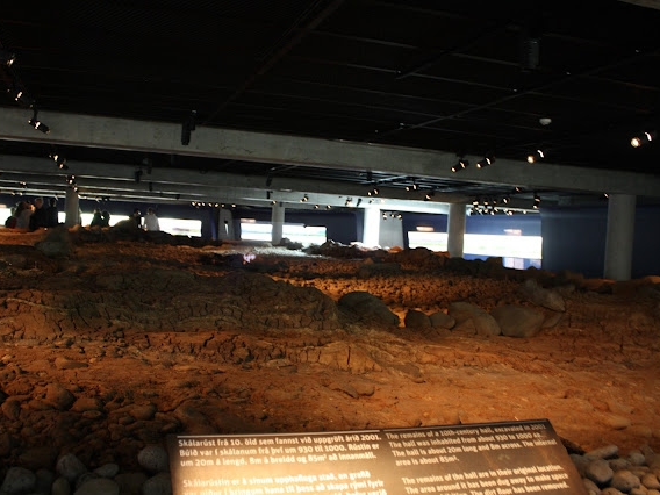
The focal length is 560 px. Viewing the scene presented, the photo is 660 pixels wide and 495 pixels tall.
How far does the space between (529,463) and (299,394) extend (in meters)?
3.03

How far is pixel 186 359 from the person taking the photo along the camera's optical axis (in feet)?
24.9

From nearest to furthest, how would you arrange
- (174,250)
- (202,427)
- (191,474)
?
1. (191,474)
2. (202,427)
3. (174,250)

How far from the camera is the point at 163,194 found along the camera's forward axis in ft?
137

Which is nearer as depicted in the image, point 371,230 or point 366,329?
point 366,329

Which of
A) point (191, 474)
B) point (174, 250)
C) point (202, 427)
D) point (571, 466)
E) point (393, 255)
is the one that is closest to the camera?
point (191, 474)

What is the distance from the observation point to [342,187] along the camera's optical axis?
1168 inches

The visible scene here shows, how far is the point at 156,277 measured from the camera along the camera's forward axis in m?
10.8

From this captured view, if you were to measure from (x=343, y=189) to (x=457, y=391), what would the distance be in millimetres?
22617

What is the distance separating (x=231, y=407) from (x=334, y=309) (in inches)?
202

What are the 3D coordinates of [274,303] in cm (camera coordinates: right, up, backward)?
(-103, -105, -1029)

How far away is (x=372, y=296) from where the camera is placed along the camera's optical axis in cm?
1231

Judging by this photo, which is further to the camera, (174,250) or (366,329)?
(174,250)

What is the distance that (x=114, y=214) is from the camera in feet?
191

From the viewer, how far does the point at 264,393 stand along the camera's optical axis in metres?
6.24

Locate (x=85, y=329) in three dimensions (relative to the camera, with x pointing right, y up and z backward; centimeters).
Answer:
(-354, -118, -797)

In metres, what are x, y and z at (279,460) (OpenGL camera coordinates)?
(-0.31, -1.32, -3.42)

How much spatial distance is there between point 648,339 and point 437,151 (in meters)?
7.93

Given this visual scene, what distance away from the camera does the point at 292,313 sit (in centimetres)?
1013

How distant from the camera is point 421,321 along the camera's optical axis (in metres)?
11.6

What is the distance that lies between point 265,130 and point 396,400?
9.95m

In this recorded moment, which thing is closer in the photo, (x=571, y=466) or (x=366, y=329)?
(x=571, y=466)

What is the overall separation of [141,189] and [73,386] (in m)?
31.6
